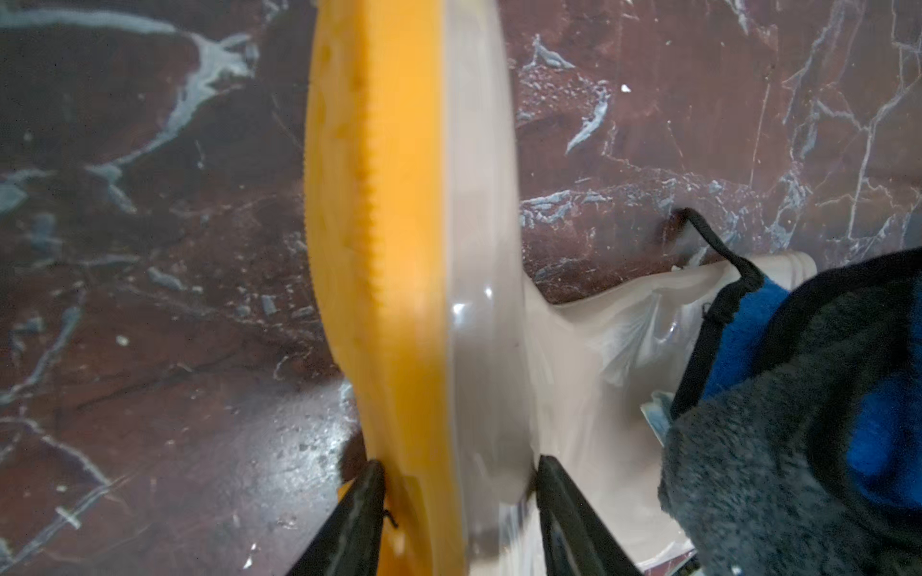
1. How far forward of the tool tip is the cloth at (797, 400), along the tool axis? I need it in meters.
0.009 m.
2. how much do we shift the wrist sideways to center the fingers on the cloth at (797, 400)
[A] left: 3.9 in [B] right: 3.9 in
B
